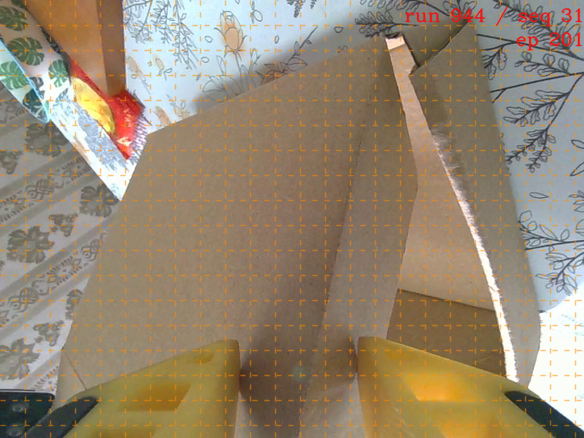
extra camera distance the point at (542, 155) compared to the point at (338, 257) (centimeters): 2.9
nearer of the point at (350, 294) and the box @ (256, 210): point at (350, 294)
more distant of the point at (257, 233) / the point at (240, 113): point at (240, 113)
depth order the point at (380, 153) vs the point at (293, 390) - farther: point at (380, 153)
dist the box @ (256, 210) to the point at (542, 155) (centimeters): 9.9
